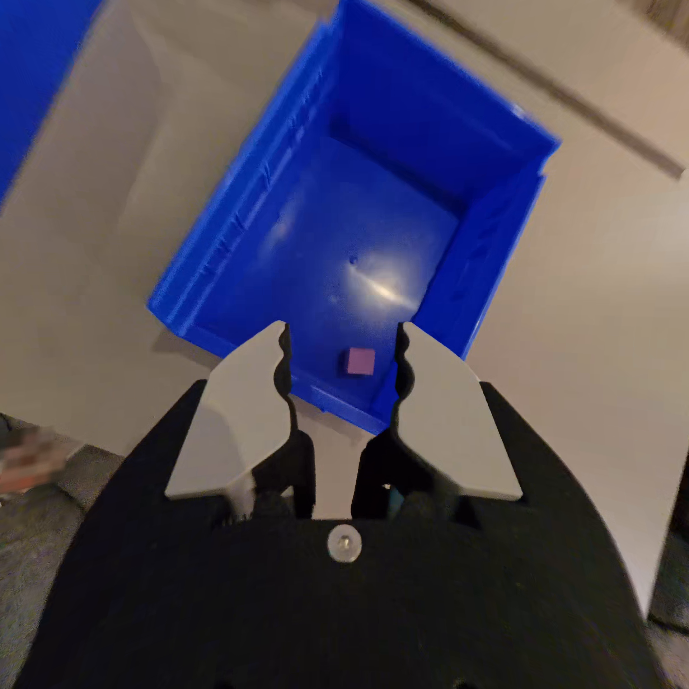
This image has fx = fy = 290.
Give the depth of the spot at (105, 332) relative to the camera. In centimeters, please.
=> 27.4 centimeters
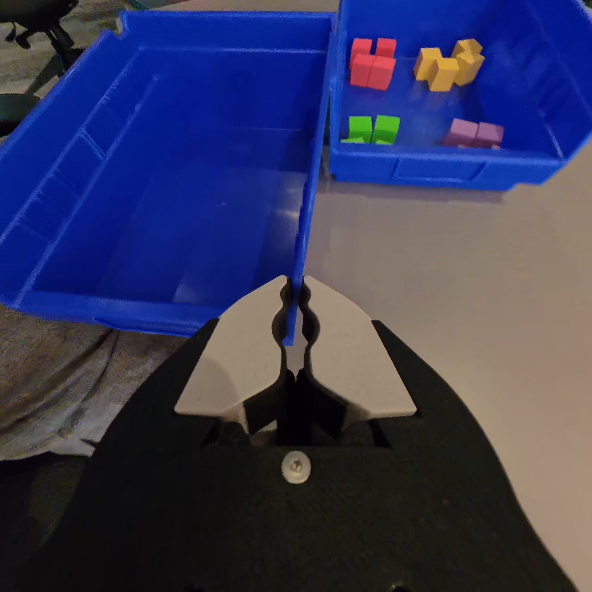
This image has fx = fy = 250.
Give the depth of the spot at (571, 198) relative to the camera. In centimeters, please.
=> 26.1 centimeters
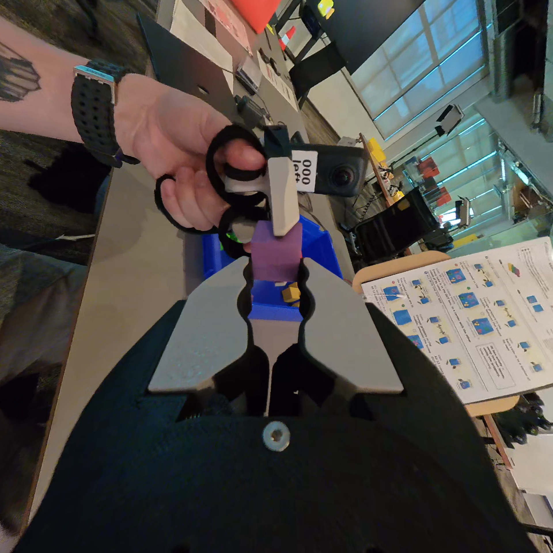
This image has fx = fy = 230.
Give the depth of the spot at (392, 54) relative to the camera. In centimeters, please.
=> 424.4 centimeters
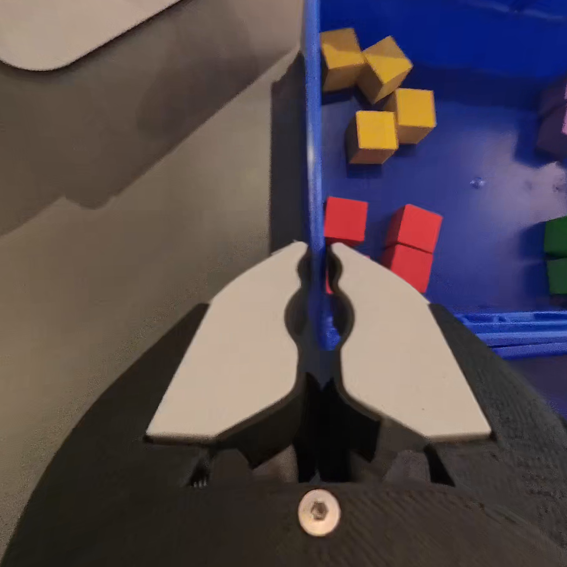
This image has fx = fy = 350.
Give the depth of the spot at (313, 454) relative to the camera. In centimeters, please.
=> 22.2 centimeters
